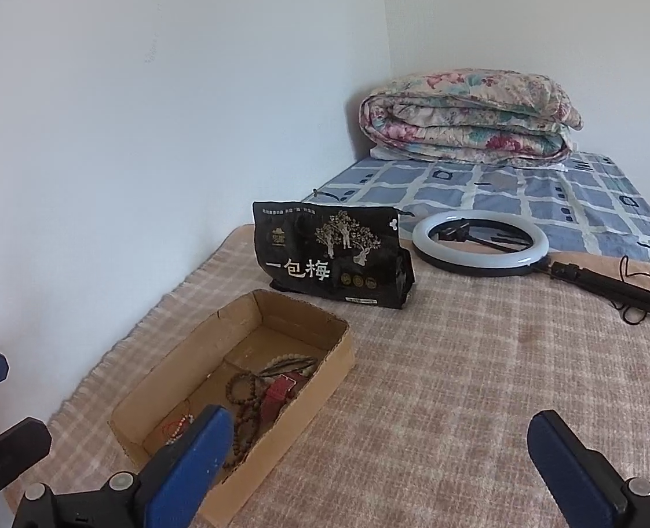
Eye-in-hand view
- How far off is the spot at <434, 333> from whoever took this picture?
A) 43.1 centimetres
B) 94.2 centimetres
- A)
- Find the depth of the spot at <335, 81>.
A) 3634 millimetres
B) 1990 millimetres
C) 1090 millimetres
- C)
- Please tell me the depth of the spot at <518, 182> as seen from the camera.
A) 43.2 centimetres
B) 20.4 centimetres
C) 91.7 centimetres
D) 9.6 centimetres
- C)
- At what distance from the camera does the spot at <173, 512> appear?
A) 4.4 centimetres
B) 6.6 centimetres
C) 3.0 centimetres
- B)
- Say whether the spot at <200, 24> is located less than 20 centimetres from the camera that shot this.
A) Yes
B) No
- B)
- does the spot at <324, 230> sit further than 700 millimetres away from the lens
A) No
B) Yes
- A)
